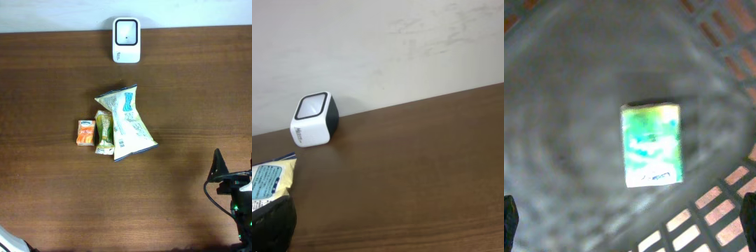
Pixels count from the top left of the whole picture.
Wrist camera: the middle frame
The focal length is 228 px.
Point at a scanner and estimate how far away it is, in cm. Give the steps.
Pixel: (313, 120)
Edge pixels: (289, 126), (338, 114)
Size in pixels = √((338 - 289)² + (126 - 114)²) = 50 px
Real size ≈ 12.1 cm
Distance = focal length · real size / size in pixels = 228 · 12.1 / 50 = 55.2 cm
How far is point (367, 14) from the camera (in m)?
0.529
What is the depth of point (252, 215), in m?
0.073
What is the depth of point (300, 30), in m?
0.545
